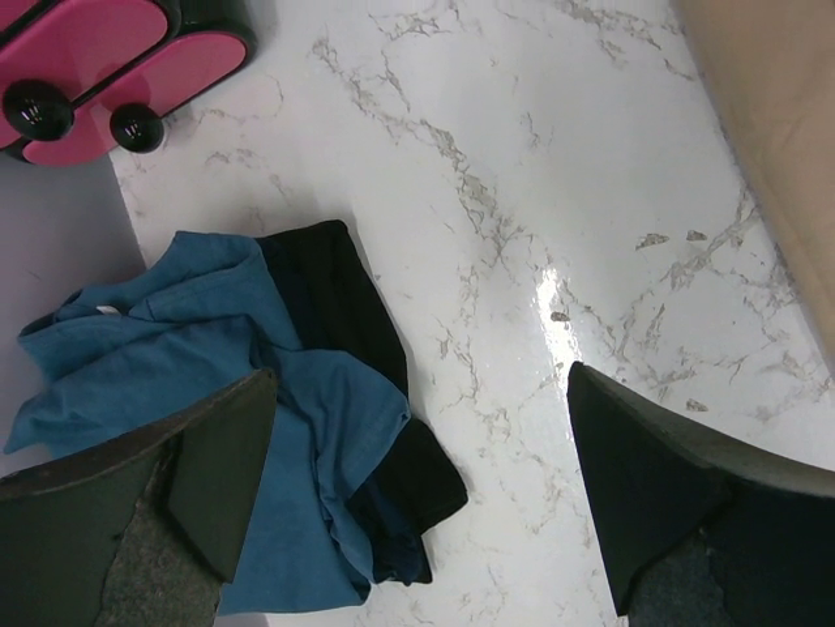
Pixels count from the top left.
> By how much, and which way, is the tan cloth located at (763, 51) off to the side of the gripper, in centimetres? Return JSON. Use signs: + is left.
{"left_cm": -15.8}
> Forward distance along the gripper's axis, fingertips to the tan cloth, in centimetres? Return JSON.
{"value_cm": 16.1}
